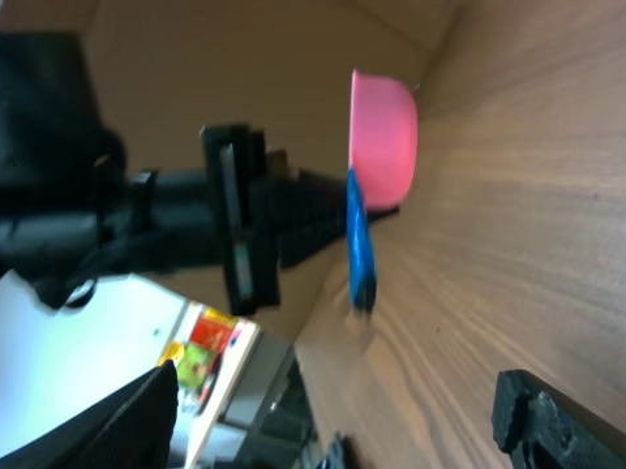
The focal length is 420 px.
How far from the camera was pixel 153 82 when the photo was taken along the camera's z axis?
2.591ft

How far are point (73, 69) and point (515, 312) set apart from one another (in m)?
0.35

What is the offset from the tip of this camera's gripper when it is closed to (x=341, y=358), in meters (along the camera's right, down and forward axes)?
(0.038, 0.156, 0.553)

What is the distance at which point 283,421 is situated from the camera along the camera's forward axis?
230.2 centimetres

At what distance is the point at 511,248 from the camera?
1.248 feet

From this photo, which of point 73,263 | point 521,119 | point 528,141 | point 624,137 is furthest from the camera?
point 521,119

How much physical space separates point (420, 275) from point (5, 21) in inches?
31.79

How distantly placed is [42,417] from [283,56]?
8.784ft

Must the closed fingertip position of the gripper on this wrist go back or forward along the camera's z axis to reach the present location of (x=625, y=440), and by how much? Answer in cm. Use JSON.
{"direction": "back", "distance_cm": 3.4}

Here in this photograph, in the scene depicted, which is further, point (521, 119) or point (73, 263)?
point (521, 119)

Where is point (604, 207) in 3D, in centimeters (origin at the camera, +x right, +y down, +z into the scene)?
(21.9, -2.0, 30.0)

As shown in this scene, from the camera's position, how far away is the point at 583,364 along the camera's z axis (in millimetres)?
267

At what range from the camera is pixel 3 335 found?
242.0 centimetres

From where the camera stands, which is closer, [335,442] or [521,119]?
[521,119]

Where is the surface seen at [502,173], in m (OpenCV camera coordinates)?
(0.206, -0.065, 0.442)

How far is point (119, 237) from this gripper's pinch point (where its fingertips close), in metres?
0.16

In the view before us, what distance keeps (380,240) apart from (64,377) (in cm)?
249.2

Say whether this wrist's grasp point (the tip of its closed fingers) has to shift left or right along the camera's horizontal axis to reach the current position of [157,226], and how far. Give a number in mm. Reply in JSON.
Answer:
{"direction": "left", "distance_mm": 82}

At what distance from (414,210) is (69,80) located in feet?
1.63

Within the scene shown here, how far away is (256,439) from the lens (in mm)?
2295

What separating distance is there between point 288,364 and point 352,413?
1736mm

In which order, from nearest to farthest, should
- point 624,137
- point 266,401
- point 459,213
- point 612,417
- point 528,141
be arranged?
point 612,417 → point 624,137 → point 528,141 → point 459,213 → point 266,401

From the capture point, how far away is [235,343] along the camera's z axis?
2.23 m

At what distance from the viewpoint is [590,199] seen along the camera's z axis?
31.6 cm

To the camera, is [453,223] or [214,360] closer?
[453,223]

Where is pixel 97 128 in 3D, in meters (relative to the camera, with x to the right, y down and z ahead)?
(-0.106, -0.053, 0.216)

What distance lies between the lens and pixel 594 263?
0.29 m
